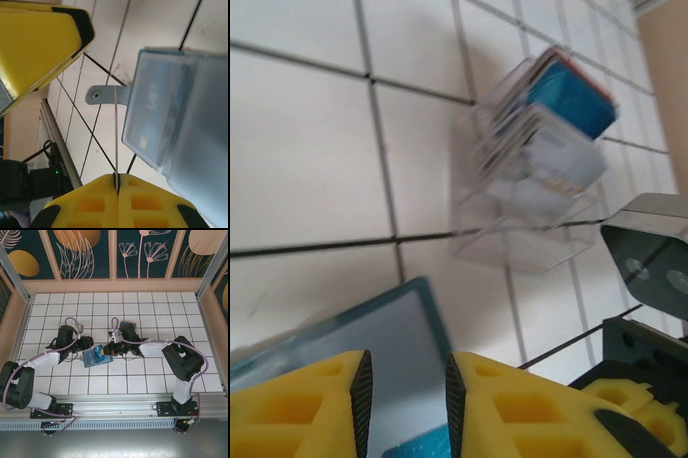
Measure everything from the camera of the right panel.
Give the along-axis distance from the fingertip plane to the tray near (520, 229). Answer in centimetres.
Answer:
19.9
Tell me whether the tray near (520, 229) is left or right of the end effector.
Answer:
right
